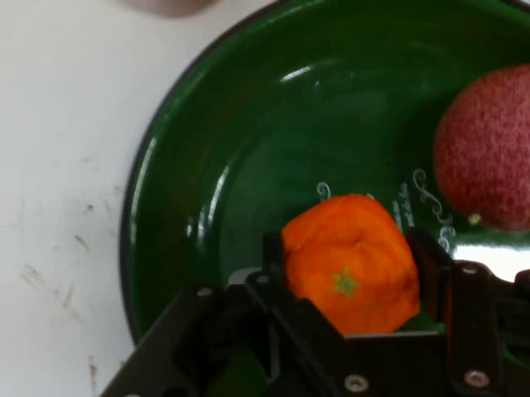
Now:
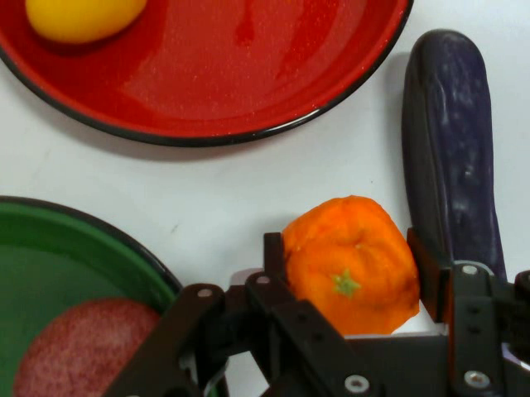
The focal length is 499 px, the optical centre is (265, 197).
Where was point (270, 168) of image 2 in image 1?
out of view
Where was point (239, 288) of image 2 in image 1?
on the gripper
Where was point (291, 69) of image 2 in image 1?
out of view
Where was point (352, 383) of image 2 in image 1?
on the gripper
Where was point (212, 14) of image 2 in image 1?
out of view
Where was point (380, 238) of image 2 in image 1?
moved
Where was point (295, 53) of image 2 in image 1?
out of view
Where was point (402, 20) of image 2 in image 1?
out of view
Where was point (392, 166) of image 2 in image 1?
out of view
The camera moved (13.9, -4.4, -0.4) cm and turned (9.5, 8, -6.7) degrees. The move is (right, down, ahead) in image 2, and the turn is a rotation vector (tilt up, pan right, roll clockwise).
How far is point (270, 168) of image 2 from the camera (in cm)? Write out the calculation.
Same point in image 1: out of view, so can't triangulate
Depth ≈ 26.8 cm
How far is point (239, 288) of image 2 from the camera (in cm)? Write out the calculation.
Same point in image 1: it moves with the camera, so can't triangulate
Depth ≈ 15.4 cm
